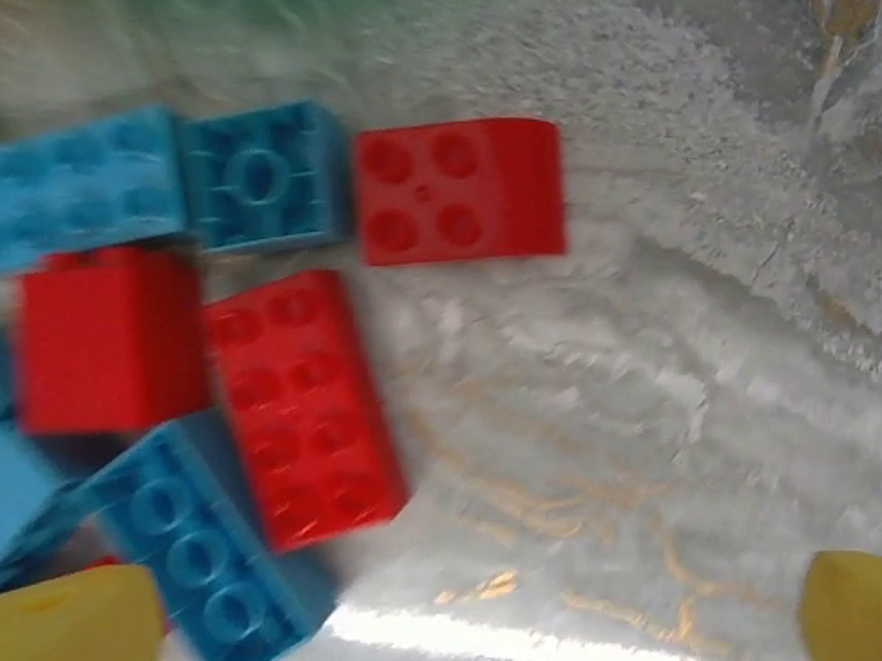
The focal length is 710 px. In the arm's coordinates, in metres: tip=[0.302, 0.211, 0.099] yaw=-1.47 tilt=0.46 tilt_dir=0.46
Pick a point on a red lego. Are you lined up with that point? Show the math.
Red lego: pixel (455, 189)
Spot straight below the gripper: (537, 459)
Offset right in the picture ≈ -0.015 m
Offset up in the picture ≈ 0.066 m
Picture right, in the arm's axes = (cos(yaw), sin(yaw)) = (cos(-1.47), sin(-1.47)) = (0.101, -0.995)
Picture up, in the arm's axes = (-sin(yaw), cos(yaw)) = (0.995, 0.101)
Move = offset right × picture right + offset up × picture up = -0.015 × (0.101, -0.995) + 0.066 × (0.995, 0.101) = (0.064, 0.022) m
Target = tip + move = (0.302, 0.211) + (0.064, 0.022) = (0.366, 0.233) m
Distance to move = √(0.064² + 0.022²) = 0.068 m
Lined up (within 0.02 m)? 0.068 ≥ 0.02, so no
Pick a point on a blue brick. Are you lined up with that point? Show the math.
Blue brick: pixel (89, 187)
Spot straight below the gripper: (537, 459)
Offset right in the picture ≈ -0.109 m
Offset up in the picture ≈ 0.071 m
Picture right, in the arm's axes = (cos(yaw), sin(yaw)) = (cos(-1.47), sin(-1.47)) = (0.101, -0.995)
Picture up, in the arm's axes = (-sin(yaw), cos(yaw)) = (0.995, 0.101)
Move = offset right × picture right + offset up × picture up = -0.109 × (0.101, -0.995) + 0.071 × (0.995, 0.101) = (0.060, 0.116) m
Target = tip + move = (0.302, 0.211) + (0.060, 0.116) = (0.362, 0.327) m
Distance to move = √(0.060² + 0.116²) = 0.131 m
Lined up (within 0.02 m)? 0.131 ≥ 0.02, so no
